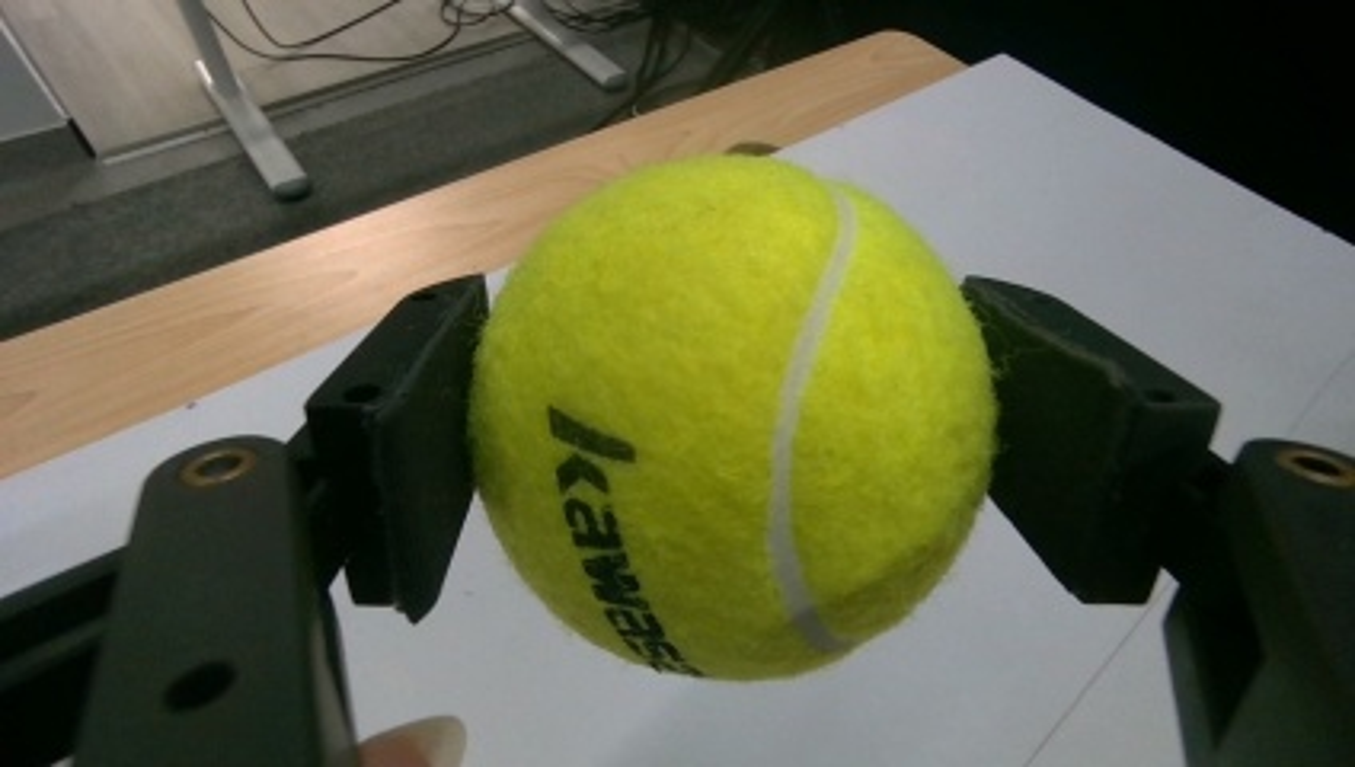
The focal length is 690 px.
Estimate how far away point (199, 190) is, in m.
1.31
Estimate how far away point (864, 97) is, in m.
0.53
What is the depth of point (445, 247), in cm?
38.1
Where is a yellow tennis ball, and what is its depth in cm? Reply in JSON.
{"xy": [736, 410], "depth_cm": 7.0}
